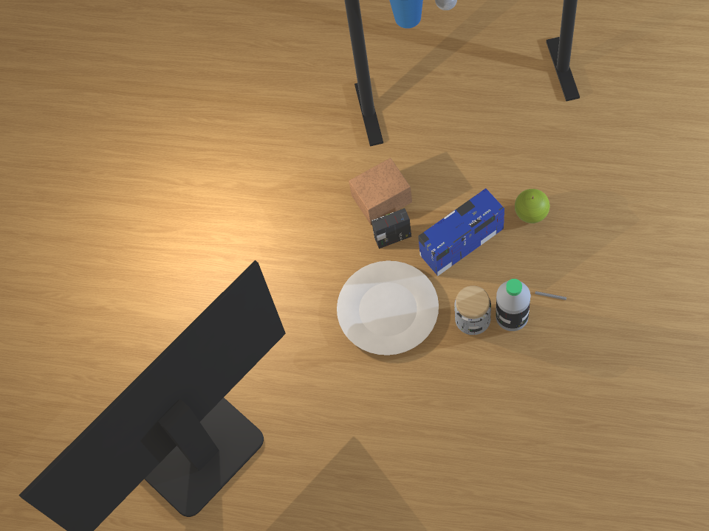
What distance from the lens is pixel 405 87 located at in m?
2.718

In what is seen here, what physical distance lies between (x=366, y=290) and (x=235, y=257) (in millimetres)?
289

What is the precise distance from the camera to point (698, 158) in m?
2.581

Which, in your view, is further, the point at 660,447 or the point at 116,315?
the point at 116,315

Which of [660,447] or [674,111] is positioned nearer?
[660,447]

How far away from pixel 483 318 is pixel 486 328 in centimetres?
6.6

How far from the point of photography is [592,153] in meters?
2.608

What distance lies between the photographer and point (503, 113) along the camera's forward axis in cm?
266.8

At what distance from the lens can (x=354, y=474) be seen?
2.368 m

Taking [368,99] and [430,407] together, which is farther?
[368,99]

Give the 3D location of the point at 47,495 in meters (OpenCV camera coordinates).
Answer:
(-0.497, 0.372, 1.998)

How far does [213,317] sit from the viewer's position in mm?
2063

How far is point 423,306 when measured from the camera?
8.165 ft

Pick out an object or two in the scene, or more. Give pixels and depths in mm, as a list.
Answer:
- bottle (512, 304): 2356 mm
- plate (388, 307): 2500 mm

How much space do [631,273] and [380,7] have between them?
33.39 inches

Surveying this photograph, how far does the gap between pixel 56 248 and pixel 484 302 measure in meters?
0.926

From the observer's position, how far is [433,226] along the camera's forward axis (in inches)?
97.04

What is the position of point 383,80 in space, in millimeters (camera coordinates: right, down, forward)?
(64, -409, 2730)
